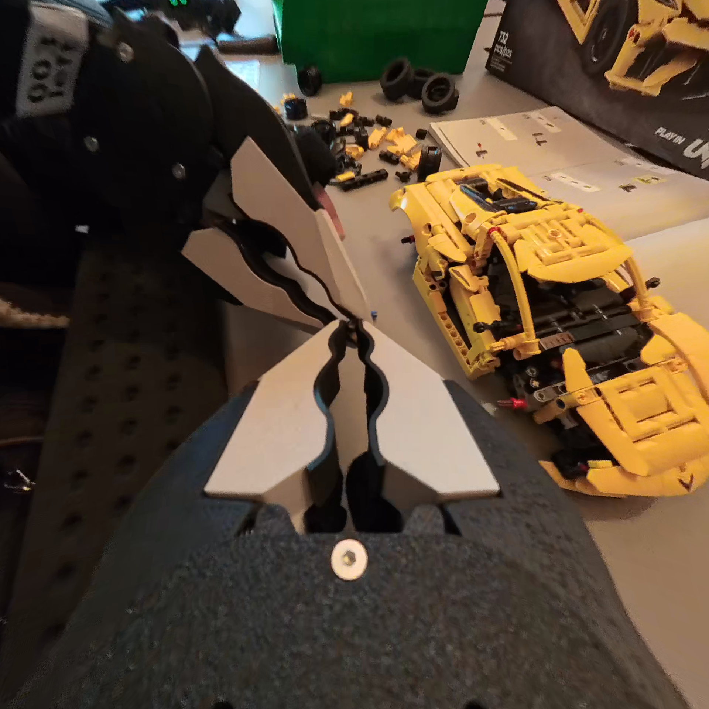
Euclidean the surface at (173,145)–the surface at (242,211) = 1.5in
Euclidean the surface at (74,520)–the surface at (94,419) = 2.0in
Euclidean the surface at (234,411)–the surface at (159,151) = 5.0in
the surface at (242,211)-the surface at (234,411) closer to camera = The surface at (234,411)
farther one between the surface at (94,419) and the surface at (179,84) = The surface at (94,419)
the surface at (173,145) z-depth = 5.1in
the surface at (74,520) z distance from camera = 5.7in
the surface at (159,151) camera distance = 5.1in
